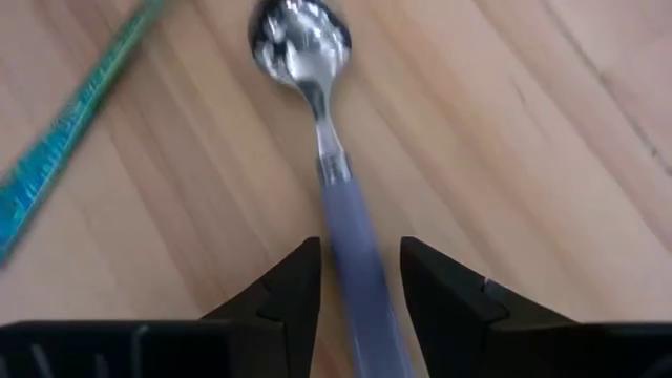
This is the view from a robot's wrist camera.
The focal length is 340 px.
(1) A crop window is centered on the silver spoon at pixel (x=299, y=35). To re-center it on the iridescent spoon at pixel (x=26, y=183), which way should it slide, left or right?
Solution: left
(2) Would shifting the silver spoon at pixel (x=299, y=35) a little to the right in the picture bring it closer to the iridescent spoon at pixel (x=26, y=183) there?
Solution: no
